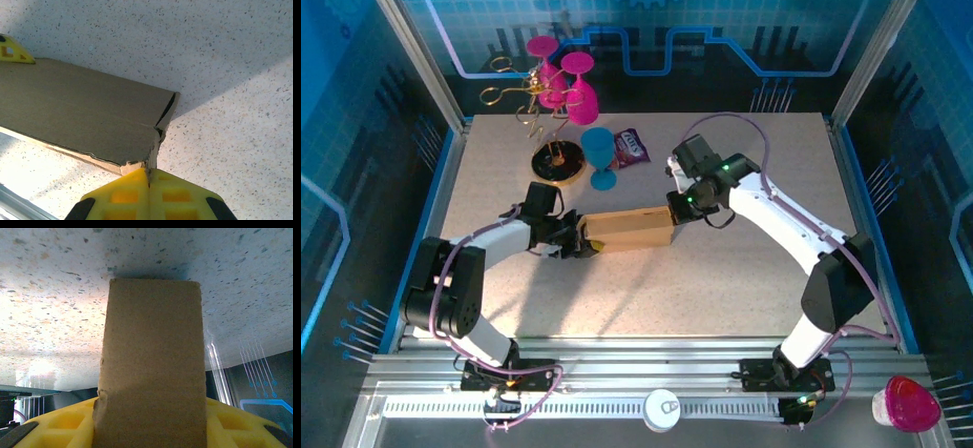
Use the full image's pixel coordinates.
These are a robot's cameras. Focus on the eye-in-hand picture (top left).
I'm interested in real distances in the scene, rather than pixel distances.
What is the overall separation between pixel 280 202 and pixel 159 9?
293 mm

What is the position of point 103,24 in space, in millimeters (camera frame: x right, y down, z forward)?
(-63, -125, 254)

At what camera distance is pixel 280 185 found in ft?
0.73

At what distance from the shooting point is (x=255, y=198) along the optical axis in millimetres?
230

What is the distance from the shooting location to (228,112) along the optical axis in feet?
0.75

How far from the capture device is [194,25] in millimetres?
228

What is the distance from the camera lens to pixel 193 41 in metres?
0.23

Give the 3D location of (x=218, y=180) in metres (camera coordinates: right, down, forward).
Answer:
(0.095, 0.092, 0.238)

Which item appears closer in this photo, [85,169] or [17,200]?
[85,169]

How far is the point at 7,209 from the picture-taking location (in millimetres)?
321

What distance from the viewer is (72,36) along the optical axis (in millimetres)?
266

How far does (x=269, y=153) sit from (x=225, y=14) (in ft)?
0.59

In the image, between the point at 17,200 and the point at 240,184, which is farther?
the point at 17,200

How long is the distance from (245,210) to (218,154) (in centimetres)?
8.2

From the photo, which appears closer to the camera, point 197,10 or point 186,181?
point 186,181

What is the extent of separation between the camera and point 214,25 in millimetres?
223

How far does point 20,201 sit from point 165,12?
38.9cm
